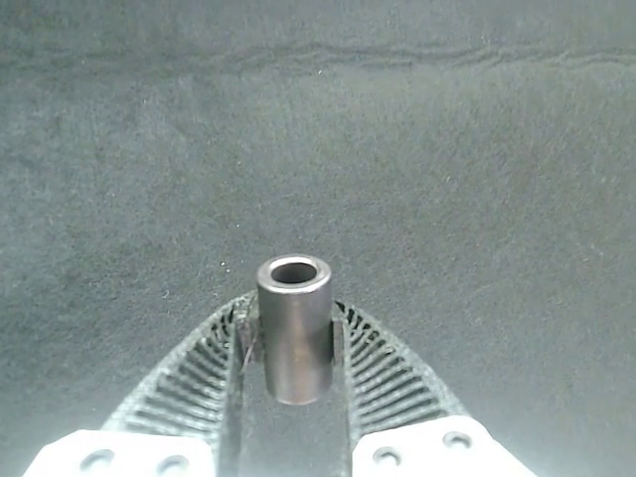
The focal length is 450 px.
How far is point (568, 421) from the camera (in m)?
0.27
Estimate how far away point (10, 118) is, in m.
0.19
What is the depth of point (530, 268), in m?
0.28
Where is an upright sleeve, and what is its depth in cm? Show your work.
Location: (294, 339)
Edges: (257, 329), (333, 330)
Apparent size = √((333 − 257)² + (330 − 329)²) = 76 px
Real size ≈ 2.0 cm
Distance = focal length × real size / apparent size = 450 × 2.0 / 76 = 11.8 cm
